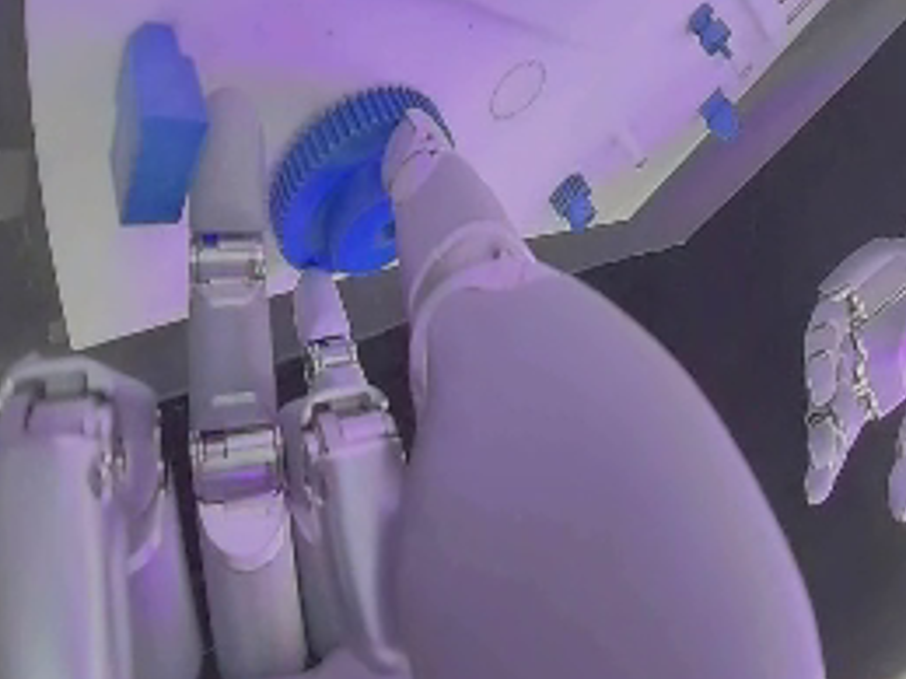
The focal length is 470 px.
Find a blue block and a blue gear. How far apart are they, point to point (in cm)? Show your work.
Blue block: pixel (162, 127), depth ≈ 6.4 cm
Blue gear: pixel (330, 208), depth ≈ 13.0 cm
Gap across the image ≈ 1.1 cm
Depth gap = 13.0 - 6.4 = 6.6 cm
Straight-line distance = √(gap across the image² + depth gap²) = √(1.1² + 6.6²) = 6.7 cm
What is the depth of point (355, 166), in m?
0.12
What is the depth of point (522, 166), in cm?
20.8
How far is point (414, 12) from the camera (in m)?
0.11
